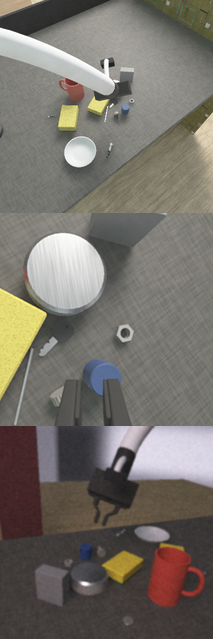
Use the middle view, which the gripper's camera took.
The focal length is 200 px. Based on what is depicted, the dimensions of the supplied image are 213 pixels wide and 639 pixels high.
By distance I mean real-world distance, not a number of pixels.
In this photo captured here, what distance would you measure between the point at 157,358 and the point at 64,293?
148 millimetres

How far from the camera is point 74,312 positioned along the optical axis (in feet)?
0.652

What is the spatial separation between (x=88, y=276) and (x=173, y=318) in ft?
0.445

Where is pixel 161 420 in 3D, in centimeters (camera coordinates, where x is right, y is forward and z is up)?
(6.8, 25.7, -12.7)

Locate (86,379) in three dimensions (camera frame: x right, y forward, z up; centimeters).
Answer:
(-2.1, 20.8, -6.3)

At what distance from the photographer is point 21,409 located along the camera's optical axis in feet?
0.670

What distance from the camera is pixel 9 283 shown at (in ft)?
0.686

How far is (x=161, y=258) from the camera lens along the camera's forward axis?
0.275m

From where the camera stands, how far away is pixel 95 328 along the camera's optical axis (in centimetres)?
23.7

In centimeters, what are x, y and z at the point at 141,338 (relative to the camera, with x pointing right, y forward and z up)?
(4.4, 25.6, -2.4)

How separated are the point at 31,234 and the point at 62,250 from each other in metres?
0.056

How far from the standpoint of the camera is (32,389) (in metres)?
0.209

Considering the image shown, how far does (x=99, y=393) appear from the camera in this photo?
196 millimetres

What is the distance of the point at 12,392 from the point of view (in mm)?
202

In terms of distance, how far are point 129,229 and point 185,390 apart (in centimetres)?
21.3

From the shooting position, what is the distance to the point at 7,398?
7.88 inches
